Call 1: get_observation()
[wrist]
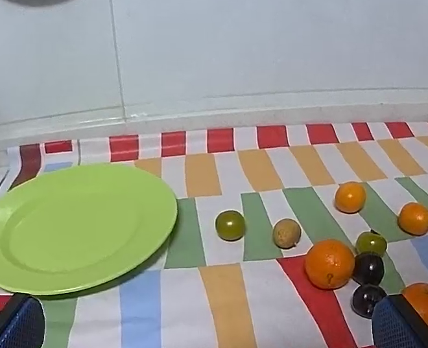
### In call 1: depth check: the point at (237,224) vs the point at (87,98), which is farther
point at (87,98)

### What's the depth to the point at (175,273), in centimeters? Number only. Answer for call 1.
33.4

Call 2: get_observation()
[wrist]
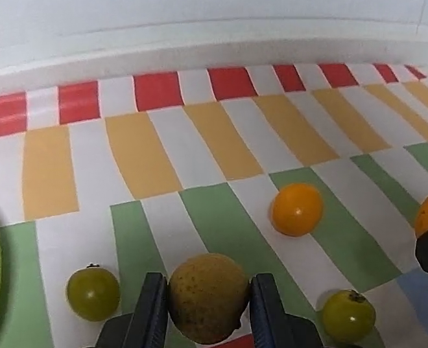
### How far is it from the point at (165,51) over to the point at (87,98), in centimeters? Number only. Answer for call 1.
12.8

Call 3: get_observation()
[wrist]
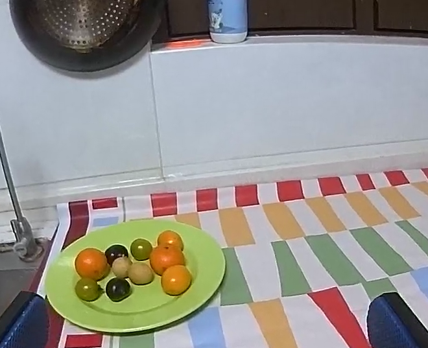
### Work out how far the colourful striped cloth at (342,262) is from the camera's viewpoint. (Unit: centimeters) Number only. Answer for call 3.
48.0

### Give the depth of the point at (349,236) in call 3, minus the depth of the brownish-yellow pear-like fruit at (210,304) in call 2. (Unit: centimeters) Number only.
42.1

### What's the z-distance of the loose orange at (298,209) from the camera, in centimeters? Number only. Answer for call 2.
23.7

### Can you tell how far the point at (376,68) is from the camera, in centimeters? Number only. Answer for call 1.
56.7

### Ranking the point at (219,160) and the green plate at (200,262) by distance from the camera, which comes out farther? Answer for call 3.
point at (219,160)

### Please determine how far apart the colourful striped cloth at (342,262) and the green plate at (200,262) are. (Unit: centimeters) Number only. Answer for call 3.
18.0

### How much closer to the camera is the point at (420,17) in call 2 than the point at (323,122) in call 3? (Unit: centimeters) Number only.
17.8

